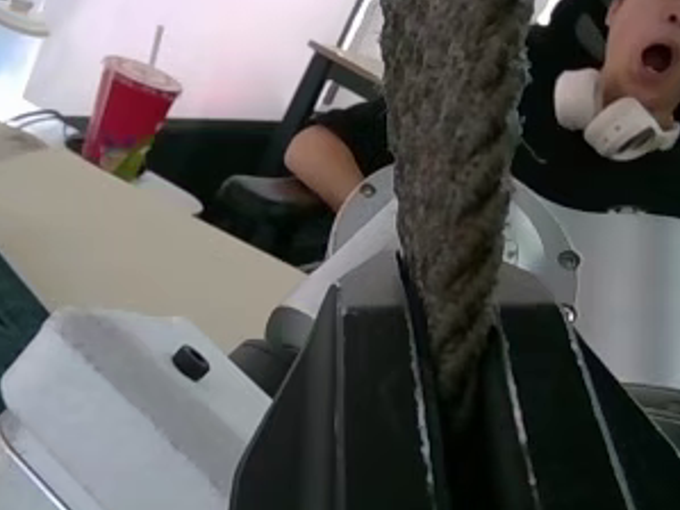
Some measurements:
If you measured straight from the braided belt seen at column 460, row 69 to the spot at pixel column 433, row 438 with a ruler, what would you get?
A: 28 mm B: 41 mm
A: 28 mm
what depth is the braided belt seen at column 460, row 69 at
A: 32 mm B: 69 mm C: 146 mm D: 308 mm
B: 69 mm
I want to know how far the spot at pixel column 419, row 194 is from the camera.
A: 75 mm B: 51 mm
A: 75 mm
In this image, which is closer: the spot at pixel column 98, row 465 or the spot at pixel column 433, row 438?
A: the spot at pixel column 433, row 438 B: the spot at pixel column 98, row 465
A: the spot at pixel column 433, row 438
